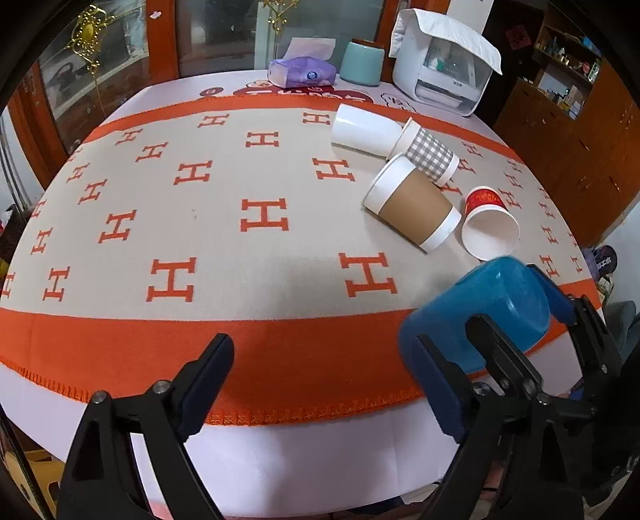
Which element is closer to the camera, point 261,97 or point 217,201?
point 217,201

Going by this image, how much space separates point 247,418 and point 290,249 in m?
0.143

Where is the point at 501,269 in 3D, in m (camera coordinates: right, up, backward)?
(0.096, 0.001, -0.104)

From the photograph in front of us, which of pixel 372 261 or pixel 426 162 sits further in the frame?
pixel 426 162

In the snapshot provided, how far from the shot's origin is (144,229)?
8.07 inches

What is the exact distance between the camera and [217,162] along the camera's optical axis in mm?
267

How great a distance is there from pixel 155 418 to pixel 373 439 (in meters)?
0.150

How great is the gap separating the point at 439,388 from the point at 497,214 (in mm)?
217

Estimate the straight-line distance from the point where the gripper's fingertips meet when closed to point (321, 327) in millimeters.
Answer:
55

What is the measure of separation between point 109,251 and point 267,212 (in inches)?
7.02

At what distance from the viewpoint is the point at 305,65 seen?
1.326ft

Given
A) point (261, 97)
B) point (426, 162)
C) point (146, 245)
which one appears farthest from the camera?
point (261, 97)

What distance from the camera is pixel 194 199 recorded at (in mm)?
232

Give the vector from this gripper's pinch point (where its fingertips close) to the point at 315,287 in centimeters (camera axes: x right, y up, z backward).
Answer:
(-0.2, 2.2, -7.0)

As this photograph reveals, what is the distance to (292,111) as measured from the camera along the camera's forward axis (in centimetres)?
36.3

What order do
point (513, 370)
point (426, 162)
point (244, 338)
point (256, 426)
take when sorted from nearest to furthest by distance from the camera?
point (513, 370)
point (256, 426)
point (244, 338)
point (426, 162)

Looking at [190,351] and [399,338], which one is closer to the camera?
[190,351]

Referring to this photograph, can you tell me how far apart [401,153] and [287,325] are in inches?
7.19

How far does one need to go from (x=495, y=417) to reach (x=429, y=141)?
0.306 metres

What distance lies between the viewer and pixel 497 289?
103mm

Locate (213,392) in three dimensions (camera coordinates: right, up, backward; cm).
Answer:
(-4.2, -4.9, -8.4)

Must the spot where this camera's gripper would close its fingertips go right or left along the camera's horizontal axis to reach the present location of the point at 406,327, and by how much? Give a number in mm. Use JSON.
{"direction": "right", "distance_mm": 68}

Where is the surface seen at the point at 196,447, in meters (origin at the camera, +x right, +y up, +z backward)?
(-0.086, -0.123, -0.124)

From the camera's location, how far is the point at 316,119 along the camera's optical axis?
35.5 centimetres

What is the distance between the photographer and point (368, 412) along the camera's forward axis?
6.12 inches

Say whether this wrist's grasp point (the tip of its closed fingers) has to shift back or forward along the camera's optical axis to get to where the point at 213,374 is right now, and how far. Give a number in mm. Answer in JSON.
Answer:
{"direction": "back", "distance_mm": 44}

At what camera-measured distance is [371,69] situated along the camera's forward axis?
1.543 ft
